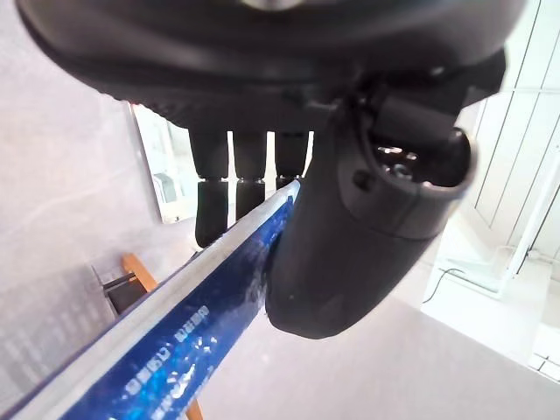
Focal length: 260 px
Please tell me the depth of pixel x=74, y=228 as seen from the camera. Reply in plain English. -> Pixel x=74, y=228 has a depth from the camera of 12.3in.
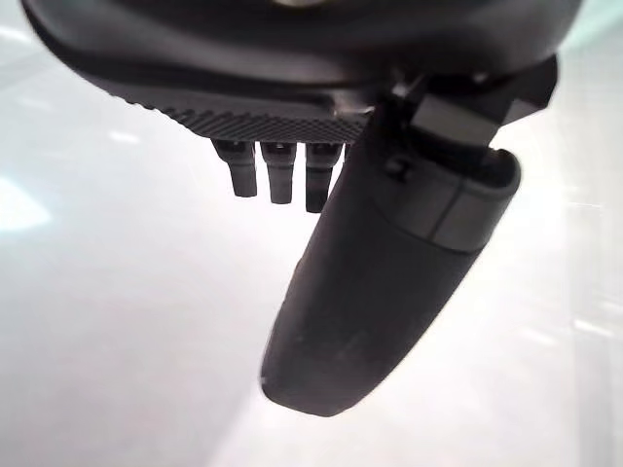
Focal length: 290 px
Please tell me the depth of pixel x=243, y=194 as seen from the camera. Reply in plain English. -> Pixel x=243, y=194 has a depth from the camera of 5.7in.
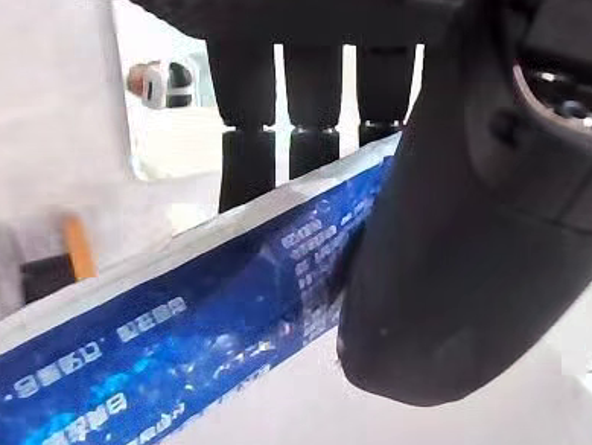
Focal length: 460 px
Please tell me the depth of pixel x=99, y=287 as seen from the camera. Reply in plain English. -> Pixel x=99, y=287 has a depth from the camera of 3.4in.
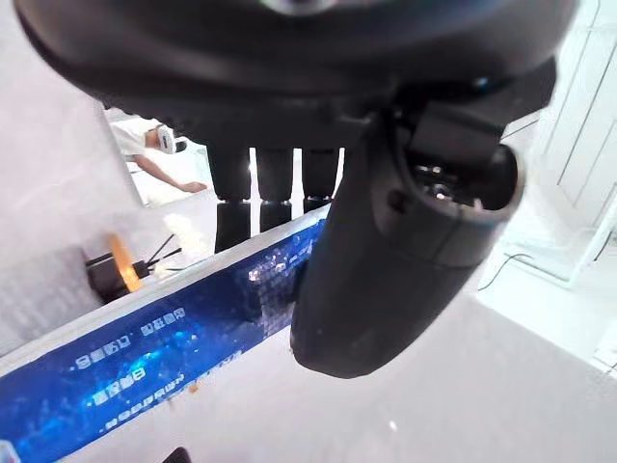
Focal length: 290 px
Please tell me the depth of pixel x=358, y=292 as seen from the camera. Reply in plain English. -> Pixel x=358, y=292 has a depth from the camera of 2.7in.
